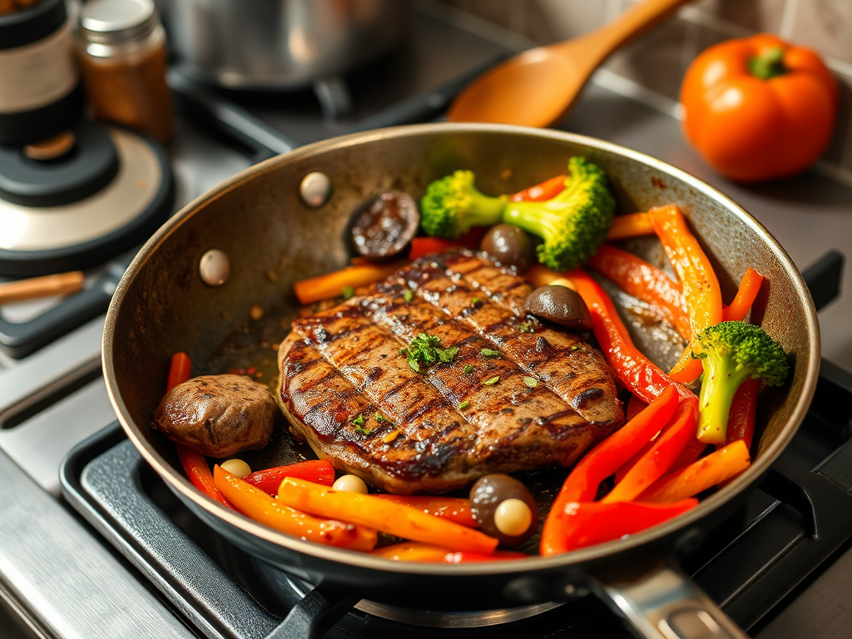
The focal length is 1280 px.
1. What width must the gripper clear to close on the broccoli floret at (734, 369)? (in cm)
3.5cm.
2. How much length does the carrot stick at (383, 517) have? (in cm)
8.3cm.
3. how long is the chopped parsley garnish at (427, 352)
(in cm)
2.4cm.
